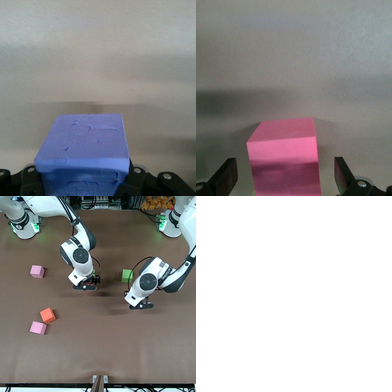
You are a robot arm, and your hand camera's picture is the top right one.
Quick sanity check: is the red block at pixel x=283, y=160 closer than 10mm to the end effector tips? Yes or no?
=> No.
